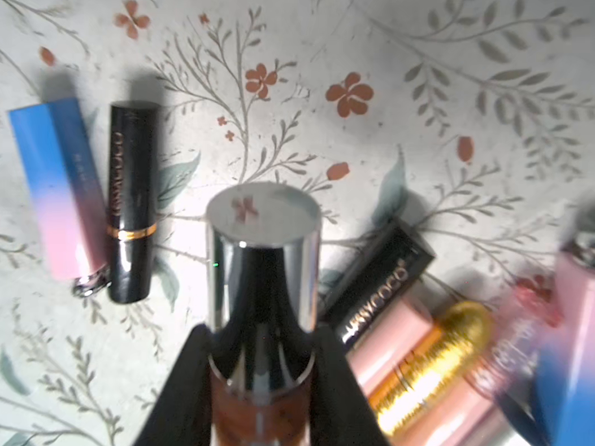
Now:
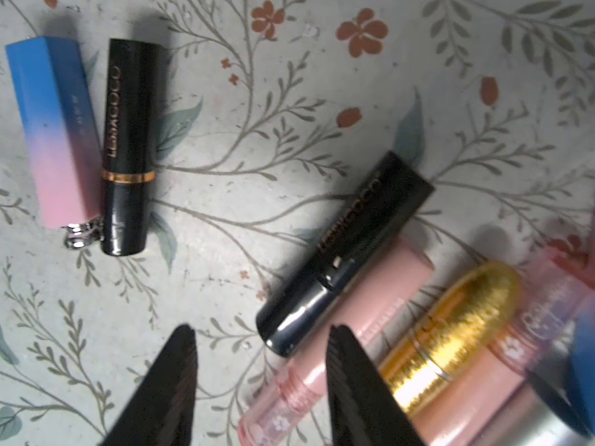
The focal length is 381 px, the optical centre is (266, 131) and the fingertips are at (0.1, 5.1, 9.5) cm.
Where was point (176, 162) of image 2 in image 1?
[176, 210]
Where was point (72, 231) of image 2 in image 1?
[79, 281]
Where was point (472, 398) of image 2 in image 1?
[448, 421]
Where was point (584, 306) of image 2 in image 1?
[545, 341]
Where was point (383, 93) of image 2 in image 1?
[369, 150]
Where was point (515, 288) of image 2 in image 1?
[486, 326]
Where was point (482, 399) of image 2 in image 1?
[457, 421]
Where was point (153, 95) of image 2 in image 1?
[153, 150]
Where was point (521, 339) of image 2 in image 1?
[491, 370]
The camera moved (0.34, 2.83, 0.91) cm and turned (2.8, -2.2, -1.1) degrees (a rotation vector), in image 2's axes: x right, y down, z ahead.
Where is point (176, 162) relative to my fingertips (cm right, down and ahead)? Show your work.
Same point in image 1: (176, 210)
Lens distortion: small
Corrected for the turn = (176, 210) rotated by (-2.8, 2.2, 1.1) degrees = (189, 227)
Disparity in y = 227 - 162 = 65 px
Pixels from centre = 227 - 131 = 96 px
Depth = (focal length * move down - pixels from centre * move ahead) / disparity = (381 * 2.83 - 96 * 0.91) / 65 = (1078.23 - 87.36) / 65 = 990.87 / 65 = 15.2 cm
Right of the camera = (x - centre x) * depth / focal length = (176 - 266) * 15.2 / 381 = -3.6 cm
Down from the camera = (y - centre y) * depth / focal length = (162 - 131) * 15.2 / 381 = 1.2 cm
Offset = (right, down, depth) - fingertips = (-3.6, 1.2, 15.2) - (0.1, 5.1, 9.5) = (-3.7, -3.9, 5.7) cm
Between the fingers? no
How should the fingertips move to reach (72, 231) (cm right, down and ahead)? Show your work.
Same point in image 1: (79, 281)
Lens distortion: small
Corrected for the turn = (79, 281) rotated by (-2.8, 2.2, 1.1) degrees = (90, 296)
Disparity in y = 296 - 231 = 65 px
Pixels from centre = 296 - 131 = 165 px
Depth = (focal length * move down - pixels from centre * move ahead) / disparity = (381 * 2.83 - 165 * 0.91) / 65 = (1078.23 - 150.15) / 65 = 928.08 / 65 = 14.3 cm
Right of the camera: about -7.3 cm
Down from the camera: about 3.5 cm
Offset = (right, down, depth) - fingertips = (-7.3, 3.5, 14.3) - (0.1, 5.1, 9.5) = (-7.4, -1.6, 4.8) cm
Between the fingers? no
